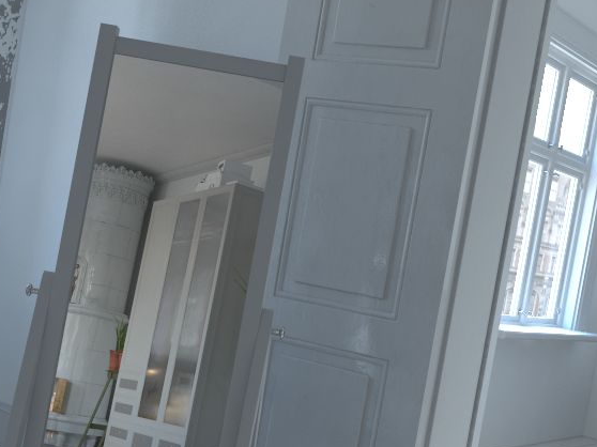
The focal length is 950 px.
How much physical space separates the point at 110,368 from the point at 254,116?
2.23ft

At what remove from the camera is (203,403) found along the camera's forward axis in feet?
7.24

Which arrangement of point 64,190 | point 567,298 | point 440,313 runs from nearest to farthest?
1. point 440,313
2. point 64,190
3. point 567,298

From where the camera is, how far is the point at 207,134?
2.28m

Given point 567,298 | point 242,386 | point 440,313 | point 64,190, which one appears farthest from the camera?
point 567,298

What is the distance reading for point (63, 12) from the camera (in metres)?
4.02

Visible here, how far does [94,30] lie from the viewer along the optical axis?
3.87 m

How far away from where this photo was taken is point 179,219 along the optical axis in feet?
7.41

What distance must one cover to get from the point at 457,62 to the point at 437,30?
0.12 metres

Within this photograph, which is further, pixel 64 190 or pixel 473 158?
pixel 64 190

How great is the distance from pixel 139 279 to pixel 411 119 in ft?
3.07

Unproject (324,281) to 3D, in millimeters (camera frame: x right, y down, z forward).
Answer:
(78, 172, 2801)

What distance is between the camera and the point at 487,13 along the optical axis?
2.61 metres

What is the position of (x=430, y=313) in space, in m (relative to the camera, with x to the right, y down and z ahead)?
(0.37, 0.25, 2.61)

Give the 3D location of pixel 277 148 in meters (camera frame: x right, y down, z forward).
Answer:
(-0.05, -0.18, 2.25)

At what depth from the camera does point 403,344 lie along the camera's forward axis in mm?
2650

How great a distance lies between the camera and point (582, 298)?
595cm

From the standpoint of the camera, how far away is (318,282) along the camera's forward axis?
9.22 feet

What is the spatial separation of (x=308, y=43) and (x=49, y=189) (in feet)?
5.02

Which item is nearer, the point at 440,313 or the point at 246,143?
the point at 246,143

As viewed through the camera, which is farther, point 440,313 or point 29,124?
point 29,124

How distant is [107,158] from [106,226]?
159 millimetres

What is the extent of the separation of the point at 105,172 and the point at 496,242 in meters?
1.18
